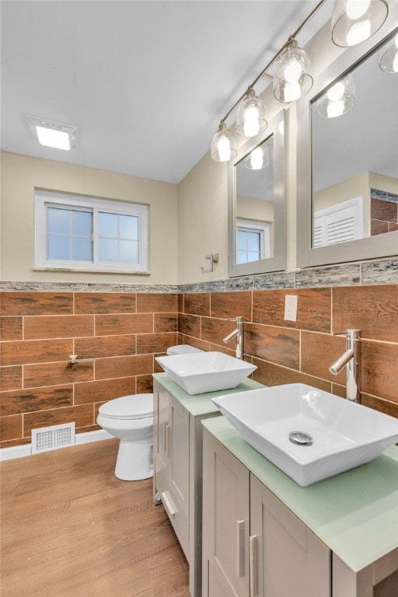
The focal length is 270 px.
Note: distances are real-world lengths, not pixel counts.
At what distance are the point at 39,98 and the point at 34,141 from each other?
1.60 feet

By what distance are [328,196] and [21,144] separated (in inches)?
87.4

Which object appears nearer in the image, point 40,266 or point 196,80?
point 196,80

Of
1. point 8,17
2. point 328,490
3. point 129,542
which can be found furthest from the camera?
point 129,542

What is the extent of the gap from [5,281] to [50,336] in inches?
21.6

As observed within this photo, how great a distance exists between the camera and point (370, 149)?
1.01 metres

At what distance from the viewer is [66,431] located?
229cm

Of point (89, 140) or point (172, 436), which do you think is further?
point (89, 140)

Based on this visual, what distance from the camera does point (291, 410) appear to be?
3.44ft

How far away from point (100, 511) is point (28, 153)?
8.52 feet

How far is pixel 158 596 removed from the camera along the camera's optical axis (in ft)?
3.78

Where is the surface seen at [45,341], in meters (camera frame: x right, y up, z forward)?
(-1.26, -0.35, 2.25)

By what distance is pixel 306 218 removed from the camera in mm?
1240

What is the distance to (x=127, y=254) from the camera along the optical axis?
8.75 ft

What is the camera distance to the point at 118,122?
1840 mm

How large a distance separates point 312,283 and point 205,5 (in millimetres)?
1226

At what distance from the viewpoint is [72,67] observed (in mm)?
1409

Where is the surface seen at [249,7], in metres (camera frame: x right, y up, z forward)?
(0.21, 1.18, 1.11)

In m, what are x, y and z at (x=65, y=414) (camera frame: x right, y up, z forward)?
(-1.12, -0.98, 2.30)

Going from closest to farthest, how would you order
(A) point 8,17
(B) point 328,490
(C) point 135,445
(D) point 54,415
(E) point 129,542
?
1. (B) point 328,490
2. (A) point 8,17
3. (E) point 129,542
4. (C) point 135,445
5. (D) point 54,415

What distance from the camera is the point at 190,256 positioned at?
98.2 inches

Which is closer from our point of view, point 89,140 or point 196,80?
point 196,80

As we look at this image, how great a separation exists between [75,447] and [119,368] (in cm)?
72
